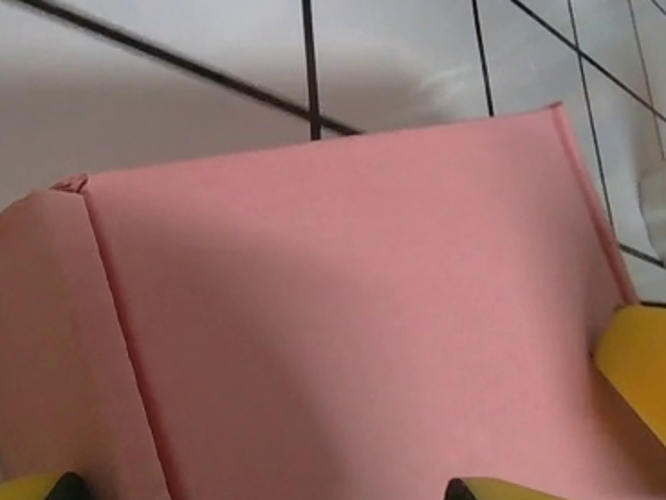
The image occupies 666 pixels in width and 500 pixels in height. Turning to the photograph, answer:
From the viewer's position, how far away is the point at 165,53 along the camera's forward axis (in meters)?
0.157

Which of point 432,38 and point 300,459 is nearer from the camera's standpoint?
point 300,459

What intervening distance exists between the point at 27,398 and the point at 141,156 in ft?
0.207

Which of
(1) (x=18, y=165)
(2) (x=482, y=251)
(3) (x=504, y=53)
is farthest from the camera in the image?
(3) (x=504, y=53)

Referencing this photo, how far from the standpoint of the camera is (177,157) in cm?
15.3

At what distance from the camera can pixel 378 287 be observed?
0.409ft

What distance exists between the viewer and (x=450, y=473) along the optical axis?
4.96 inches

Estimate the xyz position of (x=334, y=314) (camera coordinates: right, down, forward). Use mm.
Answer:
(0, 10, 116)

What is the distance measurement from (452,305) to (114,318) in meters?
0.071

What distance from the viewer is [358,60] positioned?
8.49 inches

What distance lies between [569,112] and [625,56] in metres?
0.116

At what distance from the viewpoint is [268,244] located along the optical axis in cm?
10.9

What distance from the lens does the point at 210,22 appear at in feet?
0.560

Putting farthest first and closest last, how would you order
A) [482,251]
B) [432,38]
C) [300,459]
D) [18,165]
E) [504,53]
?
[504,53] → [432,38] → [482,251] → [18,165] → [300,459]

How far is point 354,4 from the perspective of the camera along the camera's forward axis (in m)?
0.221

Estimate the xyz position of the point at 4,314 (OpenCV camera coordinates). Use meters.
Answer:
(-0.047, 0.009, 0.098)

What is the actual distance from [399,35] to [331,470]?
168 mm

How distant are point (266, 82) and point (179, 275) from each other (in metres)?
0.097

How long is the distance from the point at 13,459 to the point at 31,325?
0.088 ft

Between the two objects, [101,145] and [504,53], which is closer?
[101,145]

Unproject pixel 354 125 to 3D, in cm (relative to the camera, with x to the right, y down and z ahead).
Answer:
(0.6, -3.6, 20.6)

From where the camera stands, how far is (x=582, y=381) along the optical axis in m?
0.166

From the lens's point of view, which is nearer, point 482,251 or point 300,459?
point 300,459
